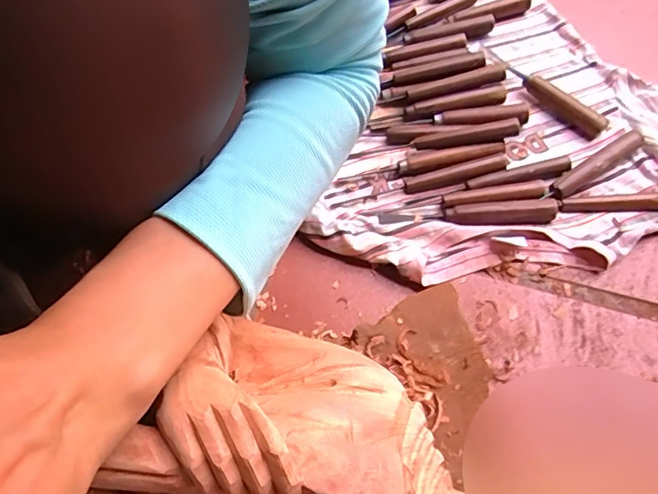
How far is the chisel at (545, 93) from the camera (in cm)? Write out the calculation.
Edges: (496, 58), (605, 131)
True size: about 15.0 cm
Apparent size = sqrt((605 - 496)^2 + (131 - 58)^2) = 131 px
Focal length: about 510 px
Distance = focal length * true size / apparent size = 510 * 15.0 / 131 = 58.4 cm
